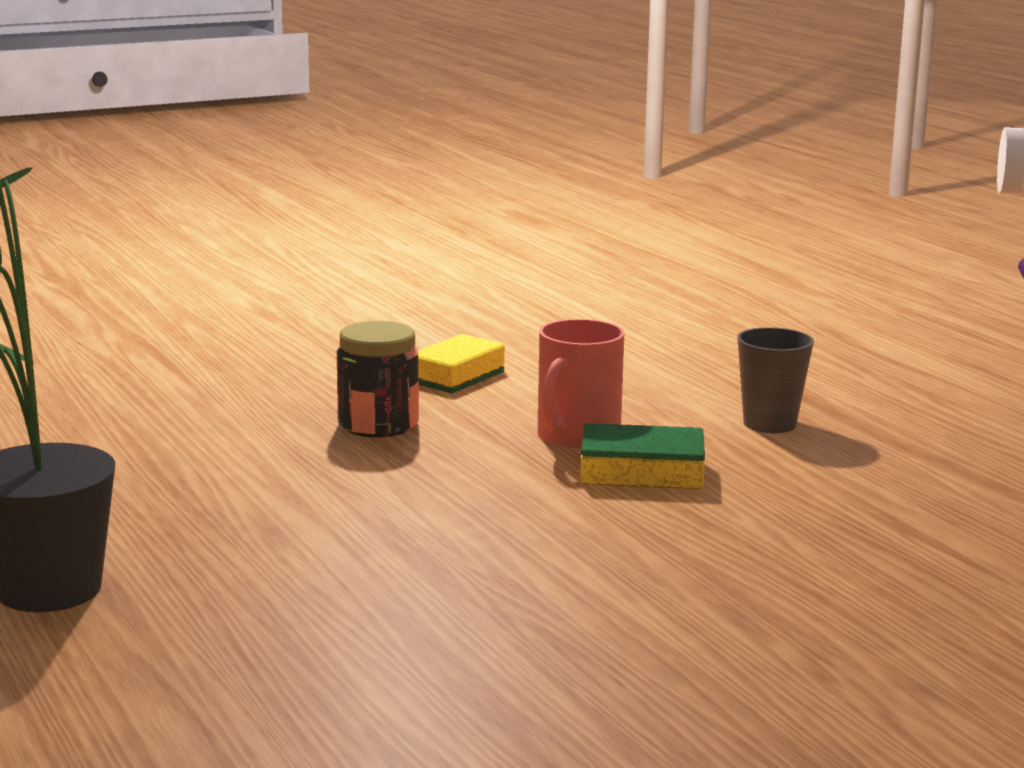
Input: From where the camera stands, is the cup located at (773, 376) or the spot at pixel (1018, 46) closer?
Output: the cup located at (773, 376)
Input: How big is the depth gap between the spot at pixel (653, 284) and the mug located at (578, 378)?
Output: roughly 0.56 m
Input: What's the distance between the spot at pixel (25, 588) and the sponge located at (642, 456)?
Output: roughly 0.54 m
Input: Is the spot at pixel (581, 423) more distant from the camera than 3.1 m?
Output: no
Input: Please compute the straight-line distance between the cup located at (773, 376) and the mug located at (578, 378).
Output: roughly 0.19 m
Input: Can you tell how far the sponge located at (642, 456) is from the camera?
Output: roughly 1.55 m
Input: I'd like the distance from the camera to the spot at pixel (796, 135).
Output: roughly 3.10 m
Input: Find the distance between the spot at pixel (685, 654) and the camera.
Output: roughly 1.27 m
